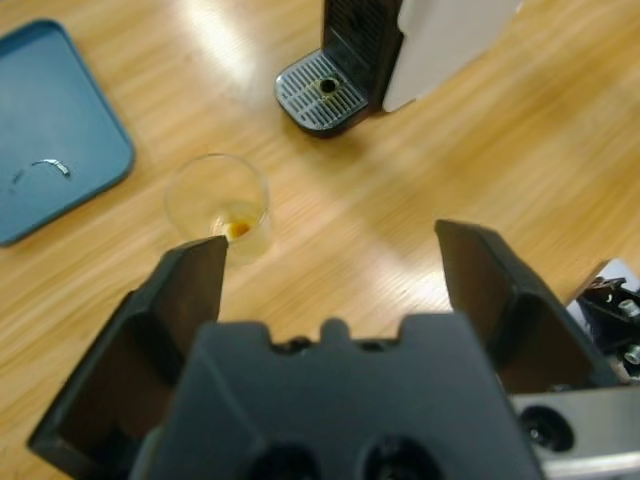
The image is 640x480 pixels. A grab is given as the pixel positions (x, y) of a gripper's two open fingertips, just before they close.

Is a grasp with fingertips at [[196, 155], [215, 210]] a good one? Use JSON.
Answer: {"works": true}

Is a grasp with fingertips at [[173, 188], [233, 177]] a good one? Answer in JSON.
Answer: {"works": false, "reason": "finger_hits_object"}

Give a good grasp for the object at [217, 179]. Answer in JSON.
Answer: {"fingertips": [[162, 204], [267, 166]]}

